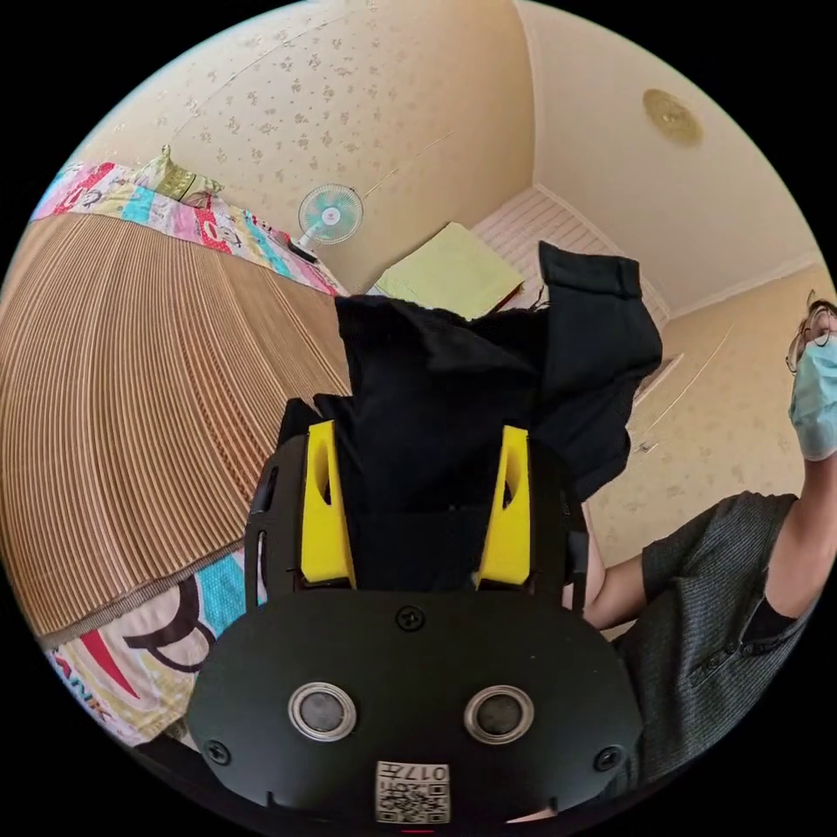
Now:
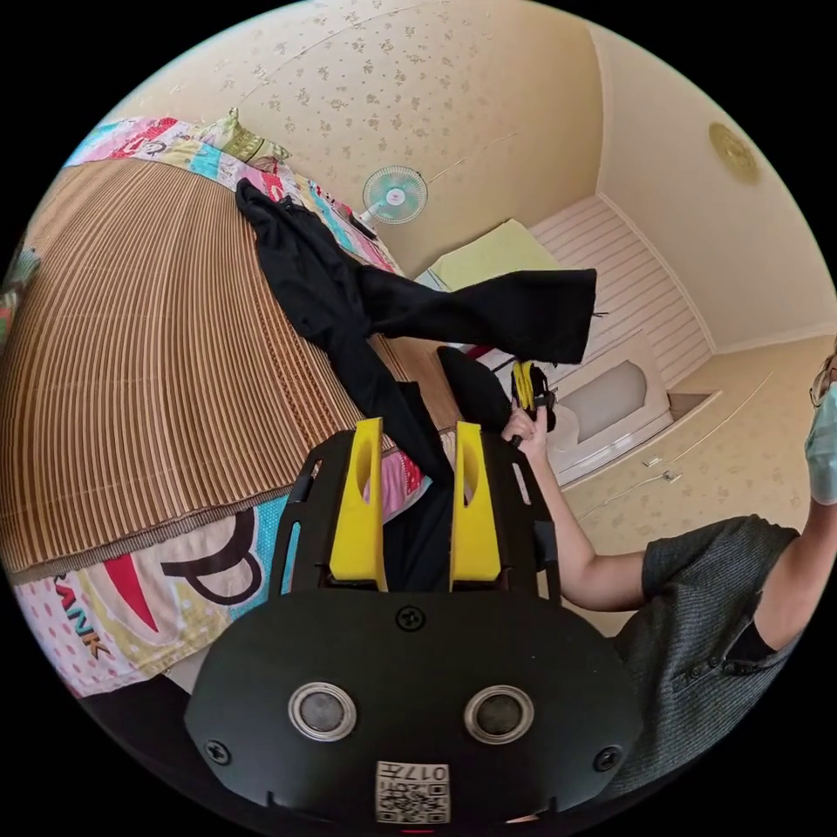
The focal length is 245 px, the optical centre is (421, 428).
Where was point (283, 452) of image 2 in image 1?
[219, 511]
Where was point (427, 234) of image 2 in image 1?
[369, 249]
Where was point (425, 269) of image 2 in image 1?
[371, 286]
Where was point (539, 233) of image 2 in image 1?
[481, 232]
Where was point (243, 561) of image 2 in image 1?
[195, 630]
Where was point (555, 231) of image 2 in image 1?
[497, 228]
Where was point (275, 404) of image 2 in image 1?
[207, 461]
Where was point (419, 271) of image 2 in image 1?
[366, 288]
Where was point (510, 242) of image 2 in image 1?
[452, 246]
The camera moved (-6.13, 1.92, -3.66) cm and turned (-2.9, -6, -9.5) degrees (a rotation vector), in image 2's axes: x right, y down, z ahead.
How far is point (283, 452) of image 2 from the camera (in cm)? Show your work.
Same point in image 1: (219, 511)
Lens distortion: too large to triangulate
Depth ≈ 33.0 cm
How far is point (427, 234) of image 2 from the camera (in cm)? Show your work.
Same point in image 1: (369, 249)
Lens distortion: too large to triangulate
Depth ≈ 212.5 cm
